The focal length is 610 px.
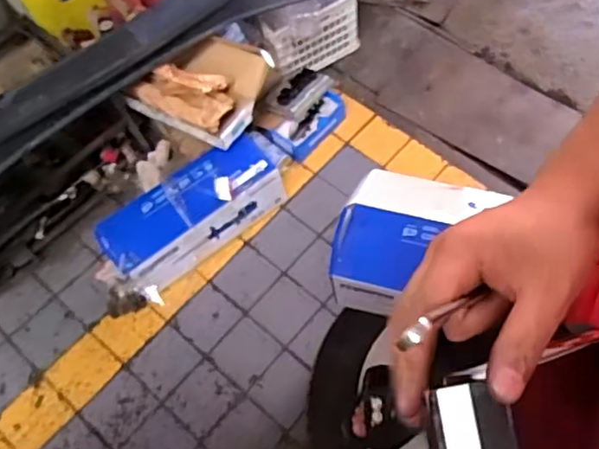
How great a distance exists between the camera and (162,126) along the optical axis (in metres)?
1.964

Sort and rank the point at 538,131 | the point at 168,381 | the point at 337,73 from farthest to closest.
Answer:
the point at 337,73, the point at 538,131, the point at 168,381

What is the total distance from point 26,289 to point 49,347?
0.652 feet

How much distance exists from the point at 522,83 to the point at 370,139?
592 mm

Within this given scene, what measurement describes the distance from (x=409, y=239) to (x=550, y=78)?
1.064 meters

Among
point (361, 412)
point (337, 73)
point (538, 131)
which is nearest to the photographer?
point (361, 412)

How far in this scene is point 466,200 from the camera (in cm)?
141.9

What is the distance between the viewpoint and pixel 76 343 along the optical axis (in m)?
1.787

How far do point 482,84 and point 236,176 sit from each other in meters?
0.932

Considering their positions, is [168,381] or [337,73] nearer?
[168,381]

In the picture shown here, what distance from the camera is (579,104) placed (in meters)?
1.926

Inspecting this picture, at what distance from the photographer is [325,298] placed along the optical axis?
173.0cm

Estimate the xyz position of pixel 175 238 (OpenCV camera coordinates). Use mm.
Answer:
(-327, 34, 1709)

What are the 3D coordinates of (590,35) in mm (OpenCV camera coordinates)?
(1050, -684, 2033)

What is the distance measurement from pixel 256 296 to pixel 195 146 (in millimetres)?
552

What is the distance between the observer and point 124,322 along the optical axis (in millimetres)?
1787

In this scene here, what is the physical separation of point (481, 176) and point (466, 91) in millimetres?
349

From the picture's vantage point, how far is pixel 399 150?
1920 mm

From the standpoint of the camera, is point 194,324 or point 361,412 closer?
point 361,412

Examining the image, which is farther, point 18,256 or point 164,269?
point 18,256

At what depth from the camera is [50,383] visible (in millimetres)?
1742

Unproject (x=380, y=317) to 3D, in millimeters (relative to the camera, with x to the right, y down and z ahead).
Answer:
(198, 222, 1471)

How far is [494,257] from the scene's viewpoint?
29.9 cm
